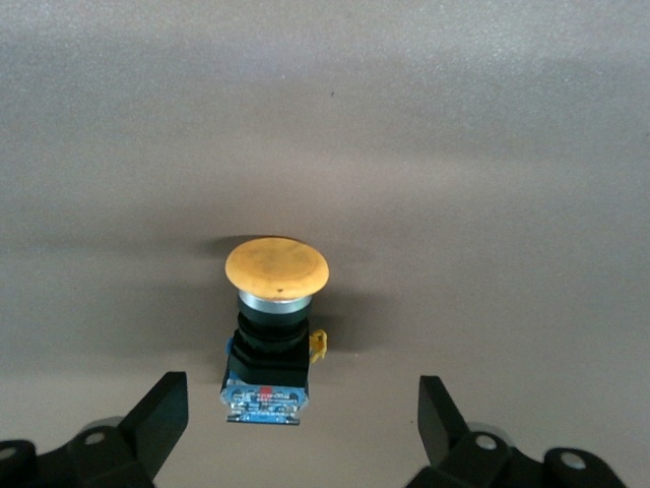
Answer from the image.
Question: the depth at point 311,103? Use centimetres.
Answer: 14.2

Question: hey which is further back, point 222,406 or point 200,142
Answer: point 222,406

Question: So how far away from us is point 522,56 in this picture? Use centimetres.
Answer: 13.9

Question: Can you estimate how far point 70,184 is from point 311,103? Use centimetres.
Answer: 9.6

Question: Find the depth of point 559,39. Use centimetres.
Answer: 13.7

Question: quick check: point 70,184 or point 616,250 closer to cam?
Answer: point 70,184

